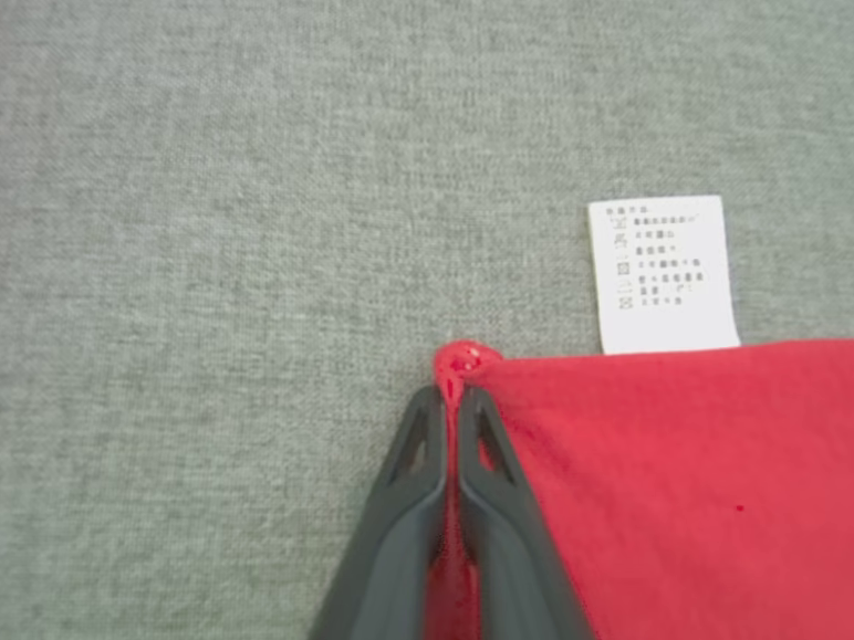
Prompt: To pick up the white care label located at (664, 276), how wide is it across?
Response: 26 millimetres

